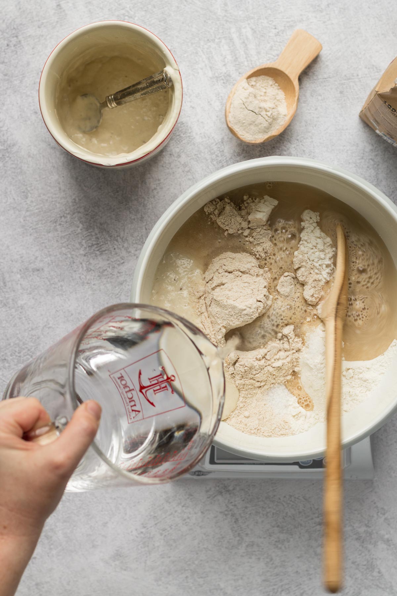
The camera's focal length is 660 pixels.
Straight-line distance, point <99, 357> to the wooden scoop at <282, 77>: 29.5 centimeters.
The real-world distance between the digital kitchen scale at <284, 471> and the small ceramic bowl at <102, 44> is approximately 39.6 centimeters.
From the camera's viewpoint, the closer of the wooden spoon at <332, 415> and the wooden scoop at <282, 77> is the wooden spoon.
The depth of the small ceramic bowl at <102, 44> is 54.9 centimeters.
Going straight from the wooden spoon at <332, 415> to point <210, 507> covers 17.0 centimeters.
The vector from point <130, 449> to point <14, 490> has a length of 10.8 centimeters.
Between the digital kitchen scale and point <99, 357>, the one that comes first in depth is point <99, 357>.
